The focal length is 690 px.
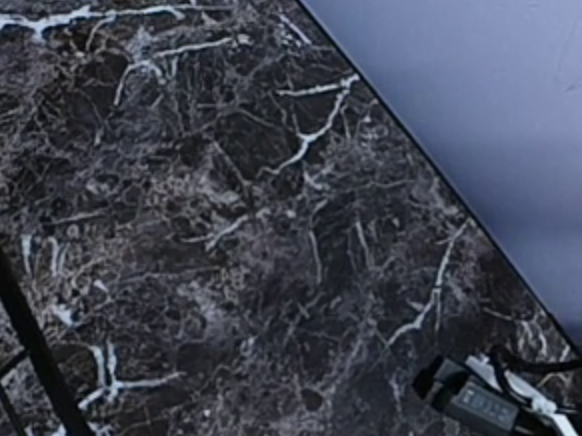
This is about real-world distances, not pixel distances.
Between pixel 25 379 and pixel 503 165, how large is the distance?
0.519 m

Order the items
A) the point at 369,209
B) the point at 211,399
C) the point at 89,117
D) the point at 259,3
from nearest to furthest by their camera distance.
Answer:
the point at 211,399, the point at 89,117, the point at 369,209, the point at 259,3

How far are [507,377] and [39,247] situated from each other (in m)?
0.264

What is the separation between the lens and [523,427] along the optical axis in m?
0.326

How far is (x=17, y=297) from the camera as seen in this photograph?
19.9 cm

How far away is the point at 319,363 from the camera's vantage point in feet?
1.498

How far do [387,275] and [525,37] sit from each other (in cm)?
27.5

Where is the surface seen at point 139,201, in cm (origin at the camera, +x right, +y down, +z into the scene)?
(-9.7, -1.1, 43.3)

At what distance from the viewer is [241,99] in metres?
0.534

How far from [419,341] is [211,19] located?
1.030 feet

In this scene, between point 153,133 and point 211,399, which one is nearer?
point 211,399

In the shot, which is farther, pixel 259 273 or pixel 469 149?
pixel 469 149

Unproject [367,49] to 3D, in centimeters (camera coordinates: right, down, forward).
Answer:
(8.1, -18.0, 71.6)

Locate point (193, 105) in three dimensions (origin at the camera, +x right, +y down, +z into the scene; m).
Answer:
(-0.073, -0.083, 0.501)

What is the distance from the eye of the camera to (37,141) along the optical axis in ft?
1.332

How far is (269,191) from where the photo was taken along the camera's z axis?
0.506m

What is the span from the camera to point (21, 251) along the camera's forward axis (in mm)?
367

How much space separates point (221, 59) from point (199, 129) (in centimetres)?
8.3

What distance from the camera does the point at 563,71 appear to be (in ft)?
1.998

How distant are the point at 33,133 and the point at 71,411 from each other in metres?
0.258

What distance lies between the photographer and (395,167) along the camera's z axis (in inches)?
24.13

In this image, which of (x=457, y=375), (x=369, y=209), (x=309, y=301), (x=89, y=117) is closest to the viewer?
(x=457, y=375)

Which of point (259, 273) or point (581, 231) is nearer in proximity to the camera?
point (259, 273)
